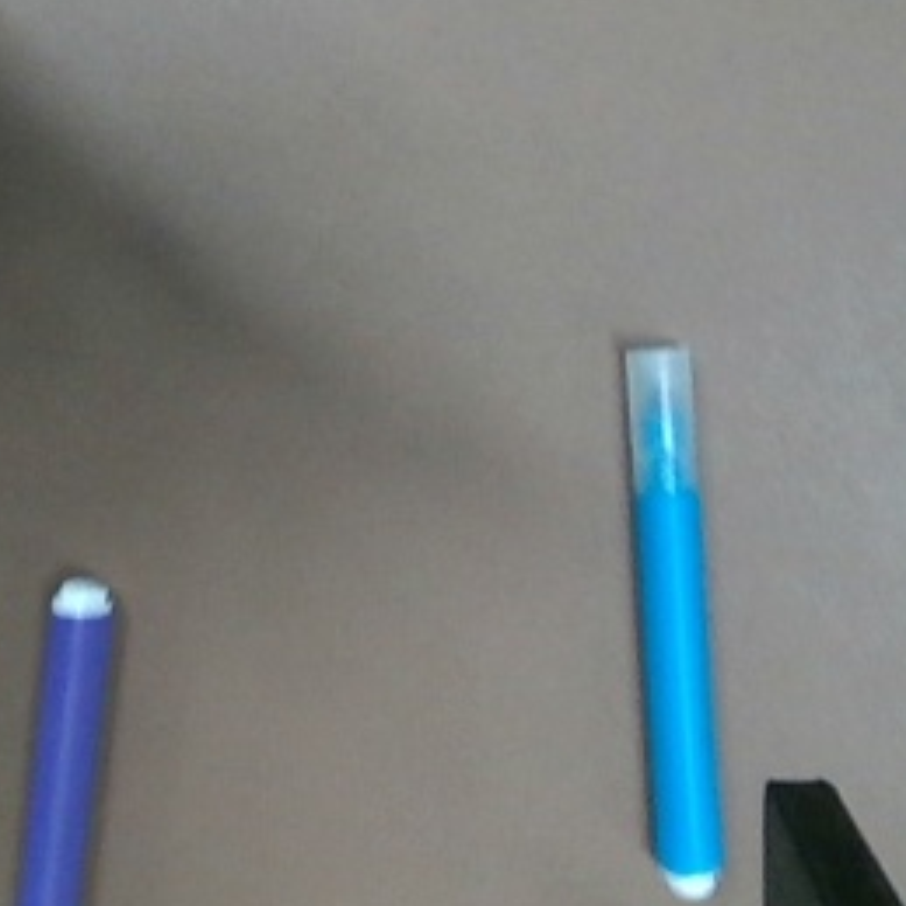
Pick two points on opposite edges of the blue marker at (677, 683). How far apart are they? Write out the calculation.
Real span ≈ 13.5 cm
Opposite edges: (659, 343), (690, 899)
Apparent span = √((690 − 659)² + (899 − 343)²) = 557 px
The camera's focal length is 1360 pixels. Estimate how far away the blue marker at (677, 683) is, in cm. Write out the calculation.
Depth = focal length × real span ÷ apparent span = 1360 × 13.5 ÷ 557 = 33.0 cm
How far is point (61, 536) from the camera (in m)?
0.348
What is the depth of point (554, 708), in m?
0.338
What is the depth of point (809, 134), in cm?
33.0
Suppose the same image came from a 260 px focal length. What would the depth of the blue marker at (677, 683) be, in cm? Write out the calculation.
Depth = focal length × real span ÷ apparent span = 260 × 13.5 ÷ 557 = 6.3 cm
